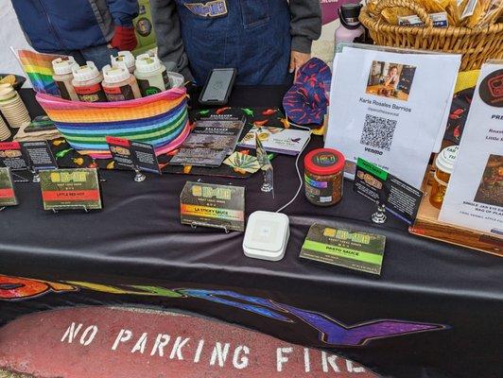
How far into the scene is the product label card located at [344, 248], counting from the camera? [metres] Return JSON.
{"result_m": 0.903}
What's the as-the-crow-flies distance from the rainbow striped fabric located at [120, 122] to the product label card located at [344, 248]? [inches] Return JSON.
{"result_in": 20.3}
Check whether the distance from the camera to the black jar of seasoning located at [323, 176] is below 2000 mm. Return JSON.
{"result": true}
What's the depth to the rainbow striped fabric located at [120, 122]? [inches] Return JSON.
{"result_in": 42.2}
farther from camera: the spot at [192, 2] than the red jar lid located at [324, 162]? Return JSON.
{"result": true}
